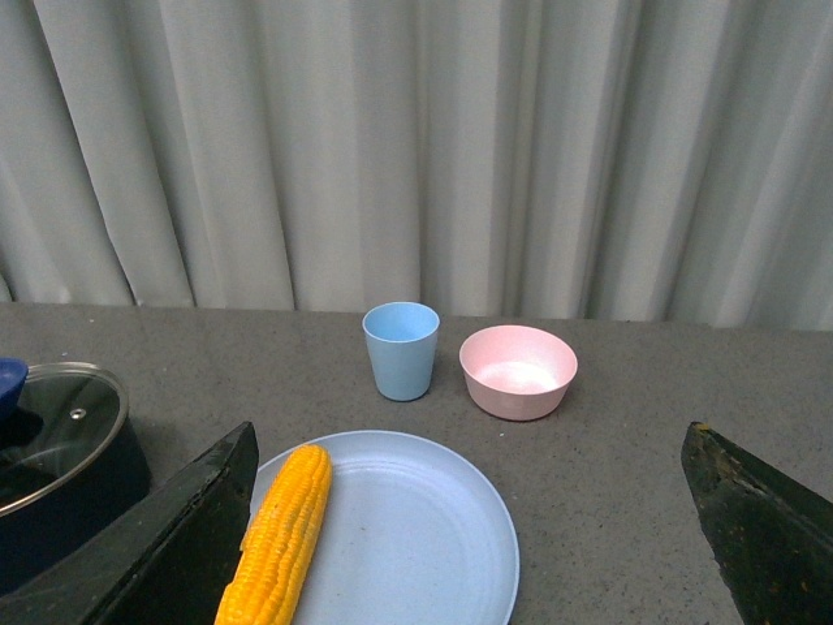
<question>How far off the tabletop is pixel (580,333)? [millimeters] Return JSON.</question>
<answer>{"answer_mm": 0}</answer>
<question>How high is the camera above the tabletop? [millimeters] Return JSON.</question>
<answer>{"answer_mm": 349}</answer>
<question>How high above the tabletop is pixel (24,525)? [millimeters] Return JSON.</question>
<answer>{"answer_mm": 65}</answer>
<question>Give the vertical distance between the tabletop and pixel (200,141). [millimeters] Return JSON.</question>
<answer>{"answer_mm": 232}</answer>
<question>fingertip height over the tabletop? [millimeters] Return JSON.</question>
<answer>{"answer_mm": 278}</answer>
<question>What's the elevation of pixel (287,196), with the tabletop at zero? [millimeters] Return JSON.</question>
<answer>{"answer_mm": 158}</answer>
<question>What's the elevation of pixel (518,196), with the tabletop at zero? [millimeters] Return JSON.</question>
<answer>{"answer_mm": 155}</answer>
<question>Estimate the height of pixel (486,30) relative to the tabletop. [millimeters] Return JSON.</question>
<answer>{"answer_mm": 337}</answer>
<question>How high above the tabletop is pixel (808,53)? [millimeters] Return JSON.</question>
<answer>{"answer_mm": 315}</answer>
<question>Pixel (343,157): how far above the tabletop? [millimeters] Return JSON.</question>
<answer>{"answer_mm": 210}</answer>
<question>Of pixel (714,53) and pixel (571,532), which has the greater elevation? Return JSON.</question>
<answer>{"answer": "pixel (714,53)"}</answer>
